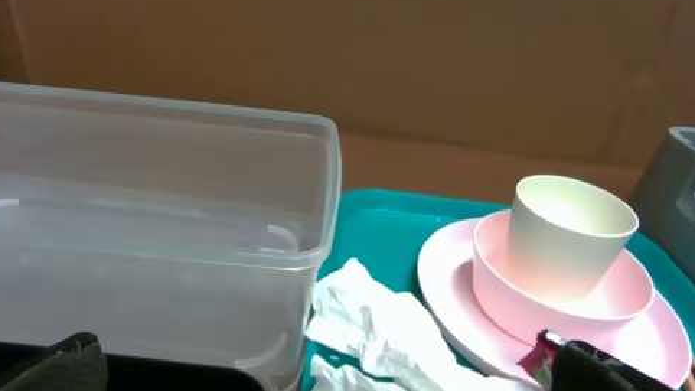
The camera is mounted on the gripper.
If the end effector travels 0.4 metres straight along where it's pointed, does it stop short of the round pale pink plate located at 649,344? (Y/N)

N

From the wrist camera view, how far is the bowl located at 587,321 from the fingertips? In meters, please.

0.241 metres

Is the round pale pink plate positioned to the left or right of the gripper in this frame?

Right

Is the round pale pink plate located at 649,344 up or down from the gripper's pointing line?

Down

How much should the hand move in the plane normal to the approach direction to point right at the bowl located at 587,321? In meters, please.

Right: 0.152 metres / down: 0.117 metres

